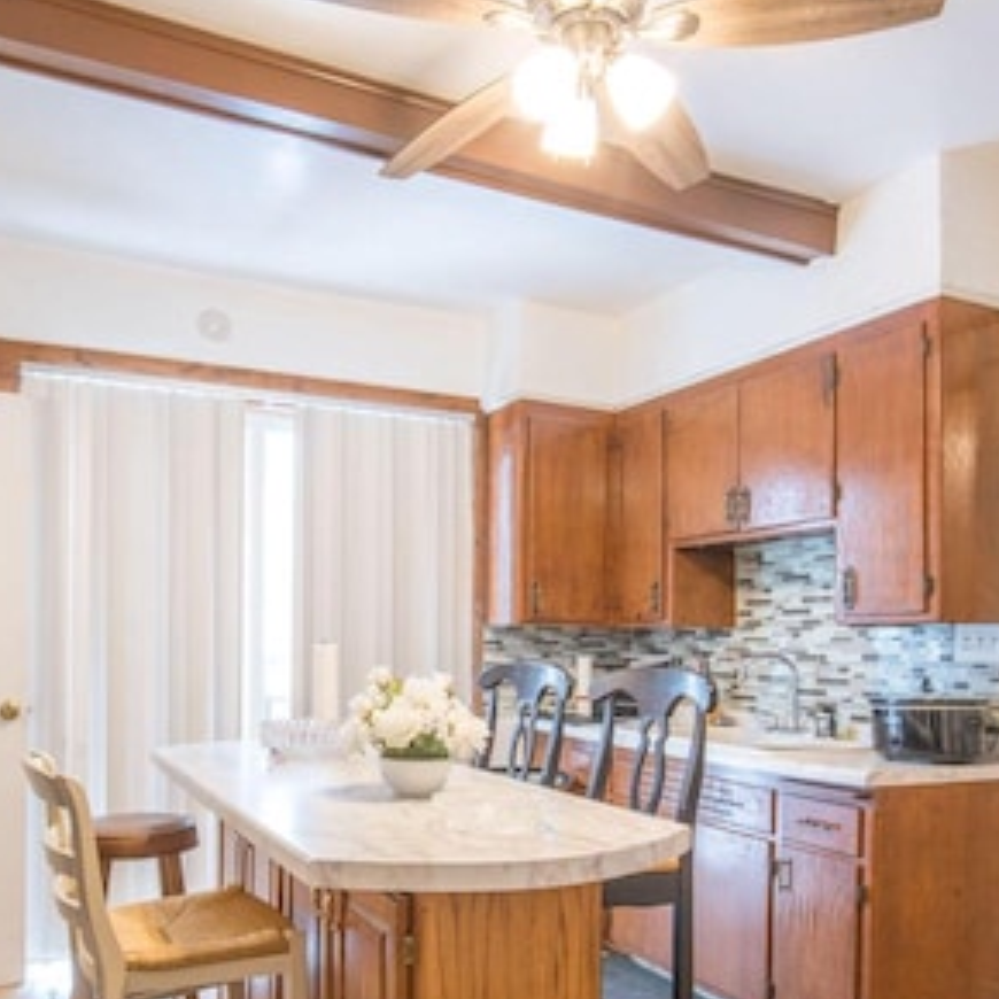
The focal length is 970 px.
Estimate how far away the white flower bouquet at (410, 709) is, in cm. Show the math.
Edges: (350, 714), (487, 723)
Actual span: about 28.3 cm
Span in pixels = sqrt((487 - 350)^2 + (723 - 714)^2) = 137 px
Depth = focal length * actual span / span in pixels = 970 * 28.3 / 137 = 200.4 cm
